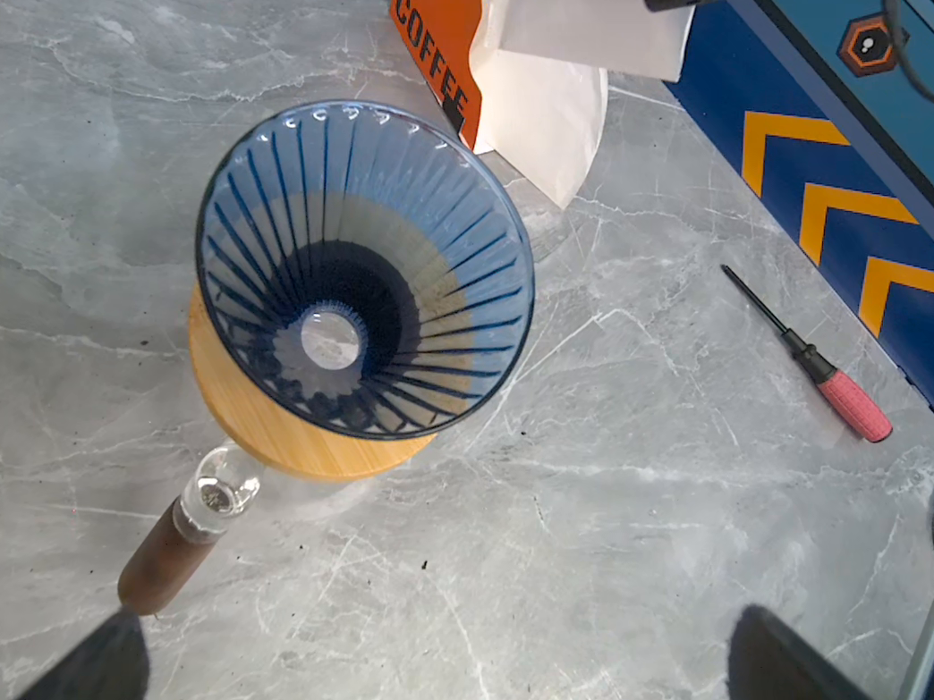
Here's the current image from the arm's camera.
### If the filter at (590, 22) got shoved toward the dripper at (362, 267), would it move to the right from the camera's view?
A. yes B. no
B. no

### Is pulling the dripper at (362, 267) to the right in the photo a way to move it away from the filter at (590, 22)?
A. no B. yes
A. no

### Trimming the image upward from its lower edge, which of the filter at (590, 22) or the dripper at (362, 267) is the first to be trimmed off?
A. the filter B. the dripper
B. the dripper

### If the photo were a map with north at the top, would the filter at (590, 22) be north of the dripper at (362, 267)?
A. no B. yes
B. yes

